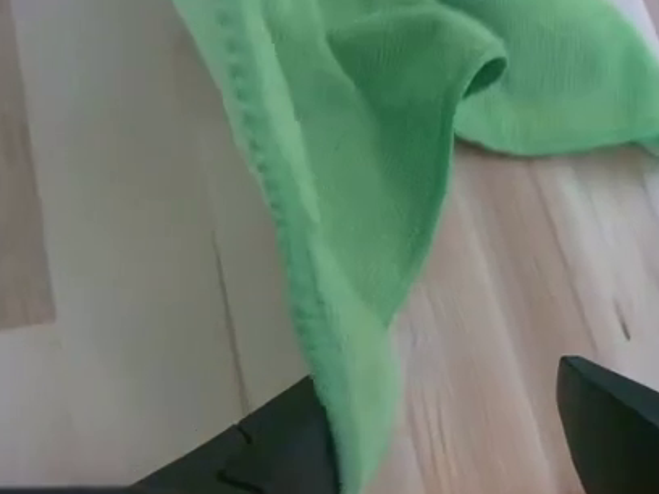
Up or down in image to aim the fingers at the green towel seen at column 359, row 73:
up
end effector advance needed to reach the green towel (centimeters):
9.0
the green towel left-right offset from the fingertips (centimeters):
left 2.6
